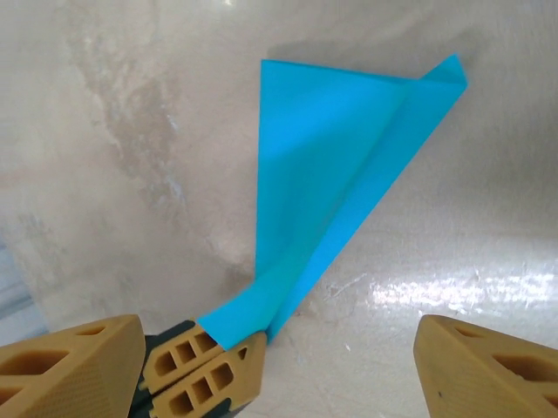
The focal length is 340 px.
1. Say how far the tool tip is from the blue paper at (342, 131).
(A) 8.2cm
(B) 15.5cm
A
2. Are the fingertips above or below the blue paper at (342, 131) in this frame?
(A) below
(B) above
A
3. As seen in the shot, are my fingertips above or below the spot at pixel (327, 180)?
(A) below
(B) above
A
